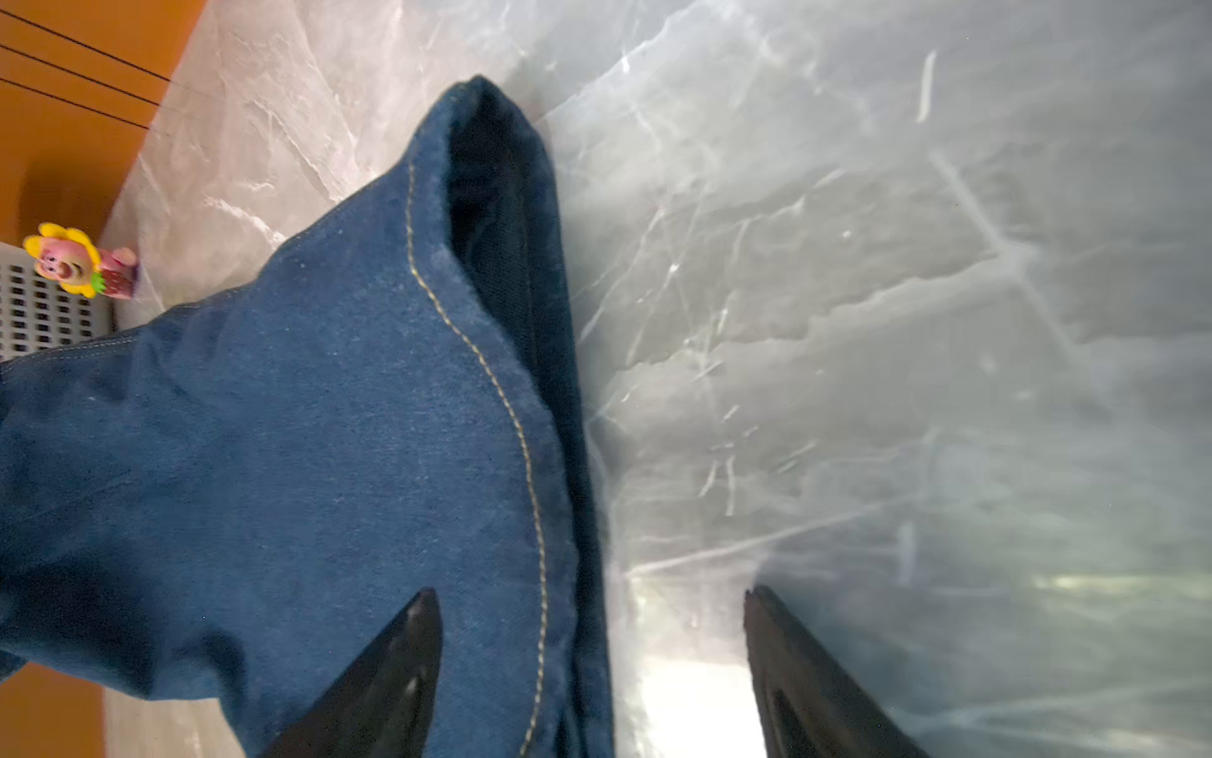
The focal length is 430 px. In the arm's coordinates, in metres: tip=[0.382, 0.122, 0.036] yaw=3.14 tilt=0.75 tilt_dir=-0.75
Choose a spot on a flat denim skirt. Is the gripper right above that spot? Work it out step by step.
Flat denim skirt: at (295, 427)
Where the gripper would land: (636, 568)
Error right in the picture ≈ -0.137 m
Error up in the picture ≈ 0.029 m
Picture right, in the arm's axes = (cos(yaw), sin(yaw)) = (cos(3.14), sin(3.14)) = (-1.000, 0.002)
Picture up, in the arm's axes = (-sin(yaw), cos(yaw)) = (-0.002, -1.000)
Move = error right × picture right + error up × picture up = -0.137 × (-1.000, 0.002) + 0.029 × (-0.002, -1.000) = (0.137, -0.029) m
Goal = tip + move = (0.382, 0.122) + (0.137, -0.029) = (0.519, 0.093) m
Distance to move = √(0.137² + (-0.029)²) = 0.140 m
Lined up (within 0.02 m)? 0.140 ≥ 0.02, so no
